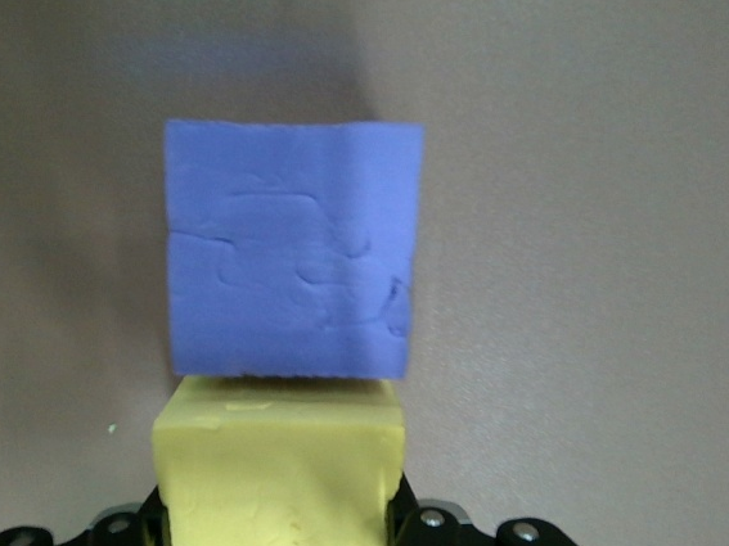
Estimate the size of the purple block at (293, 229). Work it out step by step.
Physical size ≈ 6.1 cm
Edges: (292, 375), (294, 124)
Size in the image = √((294 − 292)² + (375 − 124)²) = 251 px
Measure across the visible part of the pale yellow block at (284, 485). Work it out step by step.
Physical size ≈ 5.8 cm
Edges: (158, 485), (397, 485)
Size in the image = 397 − 158 = 239 px
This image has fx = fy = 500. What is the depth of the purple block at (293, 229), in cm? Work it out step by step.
Distance = focal length × physical size / size in the image = 500 × 6.1 / 251 = 12.2 cm
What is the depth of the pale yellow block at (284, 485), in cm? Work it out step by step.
Distance = focal length × physical size / size in the image = 500 × 5.8 / 239 = 12.1 cm
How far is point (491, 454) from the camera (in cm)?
19.1
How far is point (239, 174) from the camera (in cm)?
11.7
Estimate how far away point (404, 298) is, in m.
0.122
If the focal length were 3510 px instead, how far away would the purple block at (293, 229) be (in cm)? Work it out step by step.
Distance = focal length × physical size / size in the image = 3510 × 6.1 / 251 = 85.3 cm
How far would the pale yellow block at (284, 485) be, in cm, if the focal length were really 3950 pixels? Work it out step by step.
Distance = focal length × physical size / size in the image = 3950 × 5.8 / 239 = 95.9 cm
